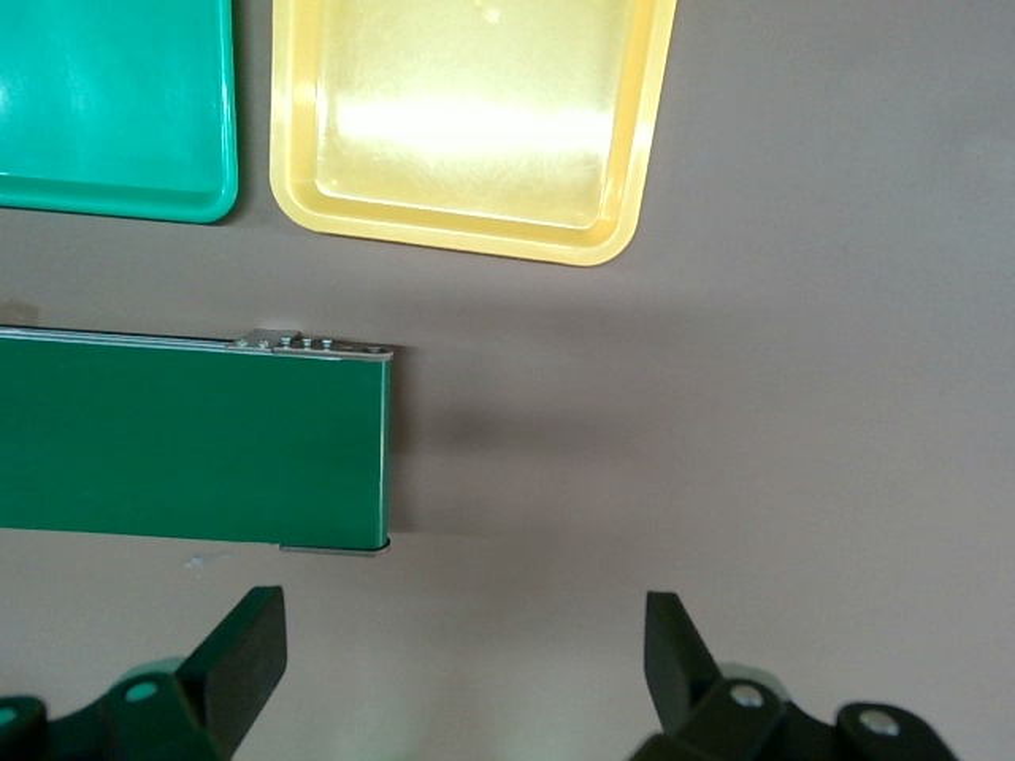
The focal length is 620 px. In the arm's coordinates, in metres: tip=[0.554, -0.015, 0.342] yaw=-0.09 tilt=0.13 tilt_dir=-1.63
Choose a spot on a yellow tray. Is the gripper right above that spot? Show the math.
Yellow tray: at (470, 126)
Where the gripper would land: (491, 351)
Offset right in the image ~ -0.012 m
Offset up in the image ~ 0.172 m
Image right, in the arm's axes = (cos(yaw), sin(yaw)) = (cos(-0.09), sin(-0.09)) = (0.996, -0.090)
Image up, in the arm's axes = (-sin(yaw), cos(yaw)) = (0.090, 0.996)
Move = offset right * image right + offset up * image up = -0.012 * (0.996, -0.090) + 0.172 * (0.090, 0.996) = (0.004, 0.172) m
Target = tip + move = (0.554, -0.015) + (0.004, 0.172) = (0.558, 0.157) m
Distance to move = sqrt(0.004**2 + 0.172**2) = 0.172 m
Lined up (within 0.02 m)? 0.172 >= 0.02, so no
